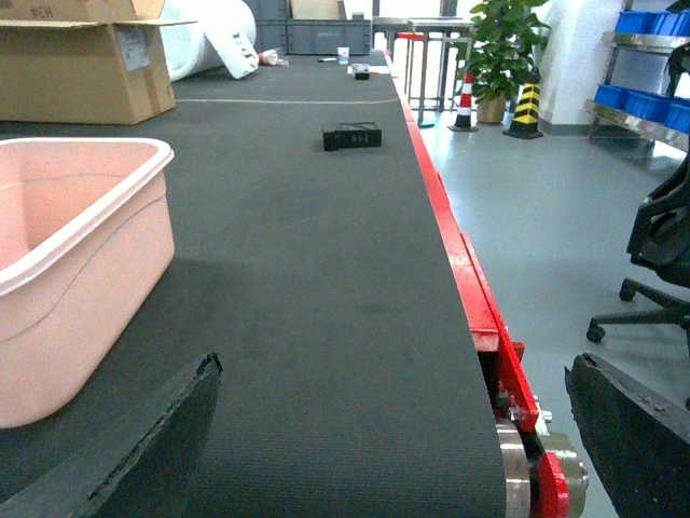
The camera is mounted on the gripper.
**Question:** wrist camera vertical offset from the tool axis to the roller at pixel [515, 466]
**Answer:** 233 millimeters down

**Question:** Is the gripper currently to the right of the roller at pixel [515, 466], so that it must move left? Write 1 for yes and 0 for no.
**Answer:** 0

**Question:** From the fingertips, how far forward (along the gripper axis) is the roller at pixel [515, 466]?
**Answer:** 137 millimeters

